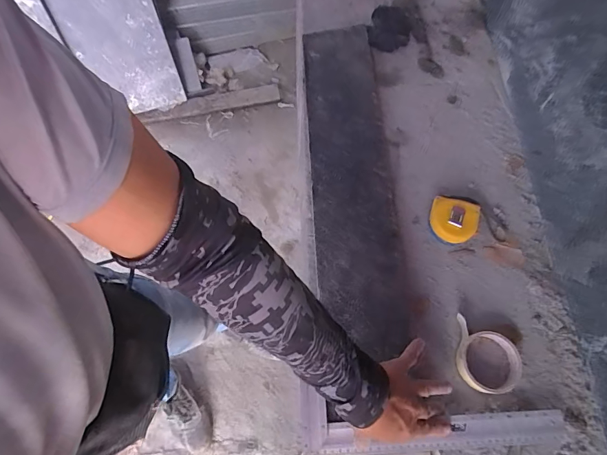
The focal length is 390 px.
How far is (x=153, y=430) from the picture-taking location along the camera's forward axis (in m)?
1.269

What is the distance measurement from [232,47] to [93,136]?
70.18 inches

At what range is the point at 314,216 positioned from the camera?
2.146 feet

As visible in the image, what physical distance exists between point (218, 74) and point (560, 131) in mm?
1523

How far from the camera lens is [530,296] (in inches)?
24.62

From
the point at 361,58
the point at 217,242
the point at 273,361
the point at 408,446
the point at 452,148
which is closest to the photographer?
the point at 217,242

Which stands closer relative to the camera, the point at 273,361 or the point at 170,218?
the point at 170,218

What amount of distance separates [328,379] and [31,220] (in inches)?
10.80

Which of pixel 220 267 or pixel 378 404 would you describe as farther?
pixel 378 404

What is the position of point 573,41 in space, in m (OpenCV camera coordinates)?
(0.439, -0.302, 0.636)

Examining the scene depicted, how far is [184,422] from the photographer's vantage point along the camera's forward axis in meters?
1.208

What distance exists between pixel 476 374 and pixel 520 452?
0.109 m

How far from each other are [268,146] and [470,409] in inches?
54.26

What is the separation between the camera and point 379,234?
2.070ft

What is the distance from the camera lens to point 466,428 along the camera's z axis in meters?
0.526

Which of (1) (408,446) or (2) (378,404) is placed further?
(1) (408,446)

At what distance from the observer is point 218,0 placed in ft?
5.235

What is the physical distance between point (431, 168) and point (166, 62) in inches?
51.09

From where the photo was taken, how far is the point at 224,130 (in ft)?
5.701

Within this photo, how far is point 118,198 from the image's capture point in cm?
23.6

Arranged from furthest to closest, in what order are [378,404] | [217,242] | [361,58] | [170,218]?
[361,58] → [378,404] → [217,242] → [170,218]

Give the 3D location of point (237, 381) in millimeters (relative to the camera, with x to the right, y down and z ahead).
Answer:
(-223, 518, 1314)

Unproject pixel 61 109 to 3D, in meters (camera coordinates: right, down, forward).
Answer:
(-0.123, -0.060, 0.200)
